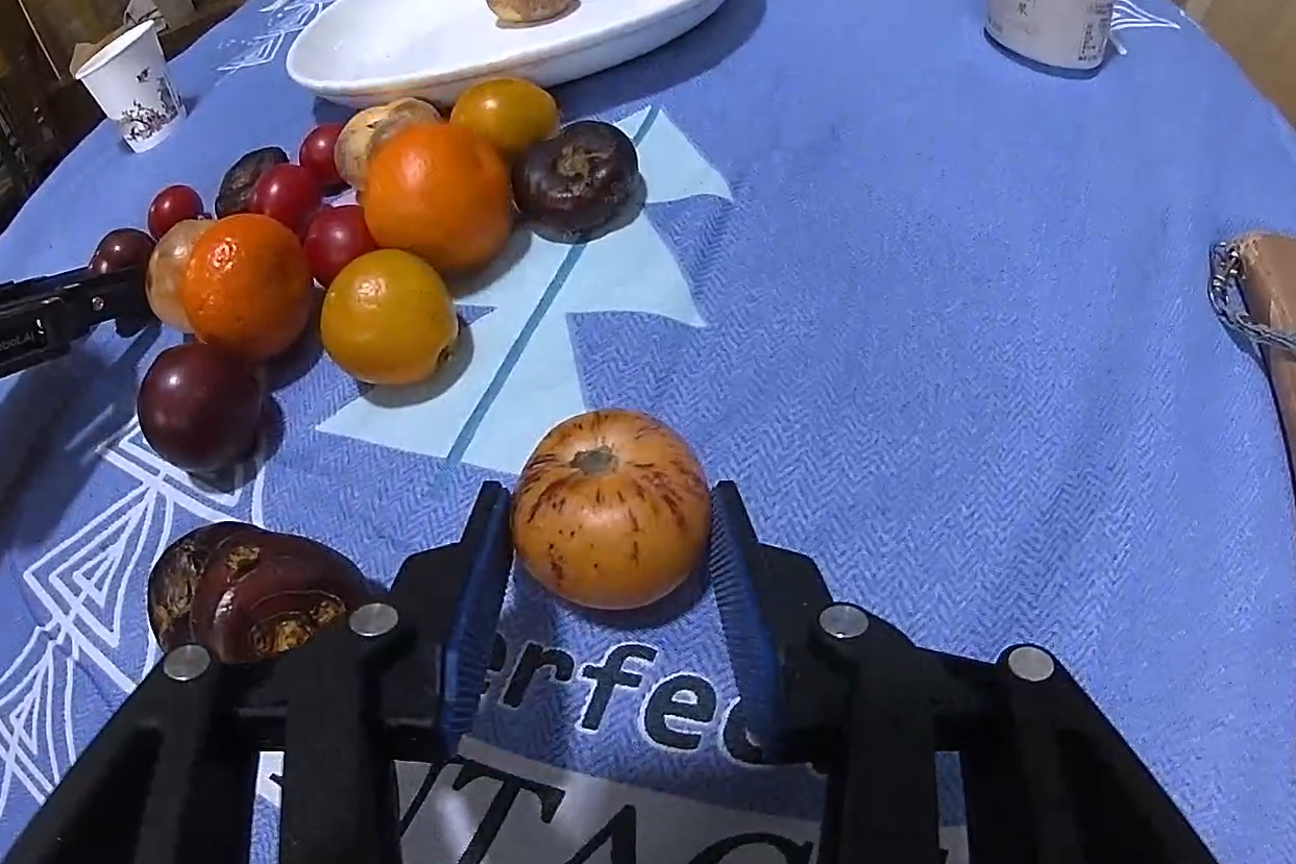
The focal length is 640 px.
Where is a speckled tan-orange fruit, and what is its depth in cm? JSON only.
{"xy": [610, 509], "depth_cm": 10.5}
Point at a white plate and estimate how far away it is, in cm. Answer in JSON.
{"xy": [419, 28], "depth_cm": 35.1}
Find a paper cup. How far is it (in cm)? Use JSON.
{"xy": [129, 80], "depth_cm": 33.3}
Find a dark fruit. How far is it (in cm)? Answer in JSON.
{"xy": [199, 396], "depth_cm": 14.8}
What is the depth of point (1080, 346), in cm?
14.0
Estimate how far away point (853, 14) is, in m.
0.282
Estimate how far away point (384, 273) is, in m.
0.158
